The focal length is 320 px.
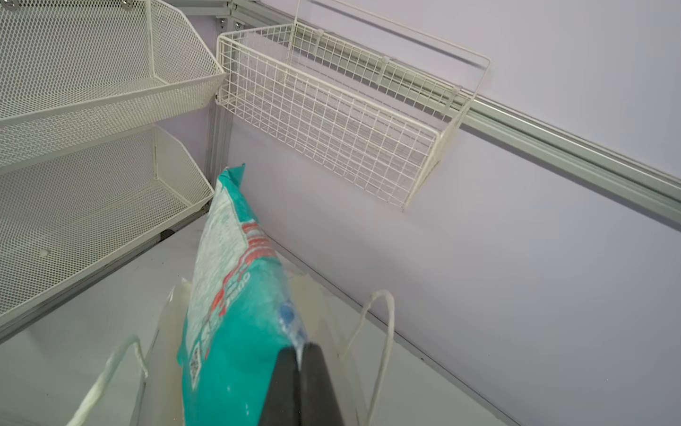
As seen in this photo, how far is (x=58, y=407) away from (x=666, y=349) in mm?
728

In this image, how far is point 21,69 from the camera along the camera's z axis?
10.65 inches

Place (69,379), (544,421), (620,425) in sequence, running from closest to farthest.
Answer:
(69,379) < (620,425) < (544,421)

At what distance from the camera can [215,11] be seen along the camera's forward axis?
0.452 m

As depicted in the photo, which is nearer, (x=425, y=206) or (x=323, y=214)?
(x=425, y=206)

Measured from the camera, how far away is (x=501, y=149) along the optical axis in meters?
0.424

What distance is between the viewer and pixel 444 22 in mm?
385

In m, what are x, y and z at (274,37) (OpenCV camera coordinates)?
(-0.104, -0.256, 0.464)

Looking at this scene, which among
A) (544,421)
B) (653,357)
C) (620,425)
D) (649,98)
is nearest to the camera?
(649,98)

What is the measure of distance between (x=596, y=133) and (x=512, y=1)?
0.159m

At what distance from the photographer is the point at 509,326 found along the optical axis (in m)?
0.528

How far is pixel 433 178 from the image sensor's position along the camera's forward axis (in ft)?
1.578

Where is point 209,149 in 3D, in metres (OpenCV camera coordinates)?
(-0.282, -0.128, 0.640)

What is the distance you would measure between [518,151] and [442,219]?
0.134 meters

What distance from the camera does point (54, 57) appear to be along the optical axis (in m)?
0.291

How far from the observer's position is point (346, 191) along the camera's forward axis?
0.561 metres

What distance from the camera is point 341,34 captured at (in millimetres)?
440

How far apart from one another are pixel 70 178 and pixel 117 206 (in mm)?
80

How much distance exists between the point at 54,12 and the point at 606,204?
0.630m

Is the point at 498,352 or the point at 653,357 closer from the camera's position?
the point at 653,357

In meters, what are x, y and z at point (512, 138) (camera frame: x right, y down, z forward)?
(0.192, -0.082, 0.387)

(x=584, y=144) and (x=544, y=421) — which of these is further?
(x=544, y=421)

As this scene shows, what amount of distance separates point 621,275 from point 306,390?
1.591 ft
